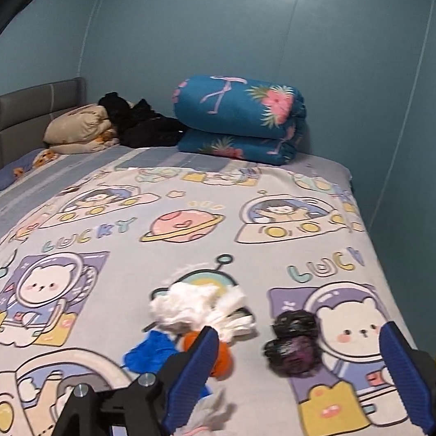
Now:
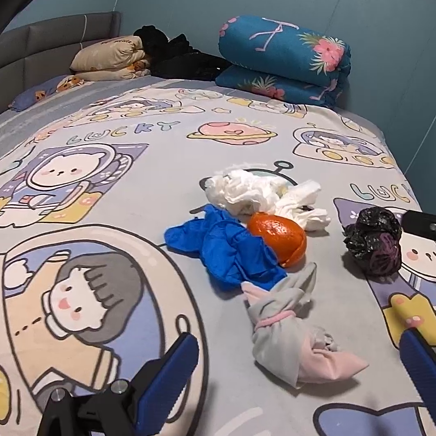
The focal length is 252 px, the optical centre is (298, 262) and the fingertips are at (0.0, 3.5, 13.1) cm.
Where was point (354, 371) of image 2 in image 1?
out of view
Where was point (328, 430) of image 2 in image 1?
out of view
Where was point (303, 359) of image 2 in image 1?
out of view
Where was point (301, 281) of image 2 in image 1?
[211, 403]
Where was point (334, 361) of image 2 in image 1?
out of view
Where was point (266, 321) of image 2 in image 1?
[186, 435]
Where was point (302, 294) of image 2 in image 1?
[212, 412]
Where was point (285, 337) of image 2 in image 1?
out of view
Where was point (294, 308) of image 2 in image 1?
[209, 422]
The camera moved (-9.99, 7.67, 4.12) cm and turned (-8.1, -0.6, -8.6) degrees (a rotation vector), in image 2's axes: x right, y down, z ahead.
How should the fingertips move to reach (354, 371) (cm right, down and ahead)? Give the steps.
In image 1: out of view, so can't triangulate
Estimated depth: about 14.1 cm
Right of the camera: about 3.4 cm
Down from the camera: about 6.6 cm
Offset = (right, down, depth) - fingertips = (3.4, 6.6, 14.1) - (0.0, 3.5, 13.1) = (3.4, 3.1, 1.0) cm
Would the fingertips close on that exact spot? no
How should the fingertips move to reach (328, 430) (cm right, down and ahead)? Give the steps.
In image 1: out of view, so can't triangulate
Estimated depth: about 13.2 cm
Right of the camera: about 1.9 cm
Down from the camera: about 10.5 cm
Offset = (right, down, depth) - fingertips = (1.9, 10.5, 13.2) - (0.0, 3.5, 13.1) = (1.9, 7.0, 0.1) cm
Would the fingertips close on that exact spot? no
